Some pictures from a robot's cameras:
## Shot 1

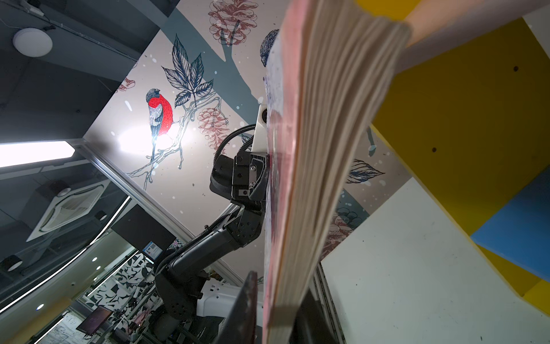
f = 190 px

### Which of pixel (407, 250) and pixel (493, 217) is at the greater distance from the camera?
Pixel (407, 250) is more distant.

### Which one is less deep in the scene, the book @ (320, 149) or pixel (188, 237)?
Going with the book @ (320, 149).

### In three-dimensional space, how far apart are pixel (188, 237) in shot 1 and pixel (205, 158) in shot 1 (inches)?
That's roughly 11.9in.

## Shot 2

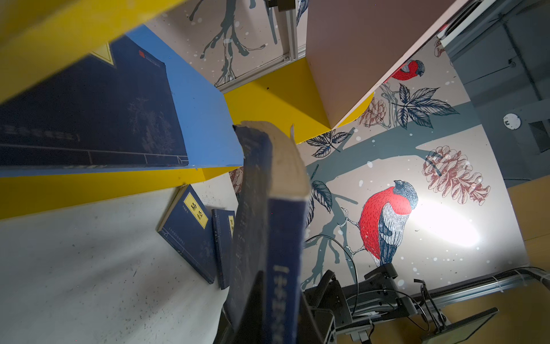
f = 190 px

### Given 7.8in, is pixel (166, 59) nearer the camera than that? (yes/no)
No.

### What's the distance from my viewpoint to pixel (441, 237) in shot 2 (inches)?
Pixel (441, 237) in shot 2 sits about 28.2in away.

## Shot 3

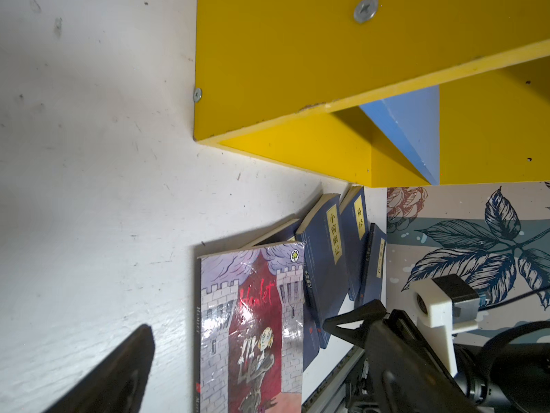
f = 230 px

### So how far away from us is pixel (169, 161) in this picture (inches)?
Depth: 6.9in.

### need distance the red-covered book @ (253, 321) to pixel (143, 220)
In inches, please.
Straight line: 5.6in.

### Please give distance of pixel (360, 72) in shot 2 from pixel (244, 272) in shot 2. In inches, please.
roughly 10.1in

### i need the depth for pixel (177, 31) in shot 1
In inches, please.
25.7in from the camera.

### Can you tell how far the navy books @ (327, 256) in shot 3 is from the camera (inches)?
It's roughly 14.5in from the lens.

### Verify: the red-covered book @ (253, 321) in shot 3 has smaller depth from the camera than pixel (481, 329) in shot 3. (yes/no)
Yes.

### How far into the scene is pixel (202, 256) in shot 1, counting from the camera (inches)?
Maybe 16.1in.

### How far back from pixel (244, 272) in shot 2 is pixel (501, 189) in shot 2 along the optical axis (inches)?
Pixel (501, 189) in shot 2 is 21.9in farther back.

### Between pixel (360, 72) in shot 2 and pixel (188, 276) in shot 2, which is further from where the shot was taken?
That's pixel (188, 276) in shot 2.

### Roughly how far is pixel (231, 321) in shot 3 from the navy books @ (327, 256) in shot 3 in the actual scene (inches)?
They're about 7.7in apart.

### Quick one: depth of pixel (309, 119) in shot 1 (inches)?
2.4in from the camera.

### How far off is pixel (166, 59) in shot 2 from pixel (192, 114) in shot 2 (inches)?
It's about 3.3in.

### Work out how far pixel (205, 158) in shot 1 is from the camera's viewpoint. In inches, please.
It's 28.9in away.

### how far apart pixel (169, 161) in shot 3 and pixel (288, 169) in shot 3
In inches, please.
approx 6.7in

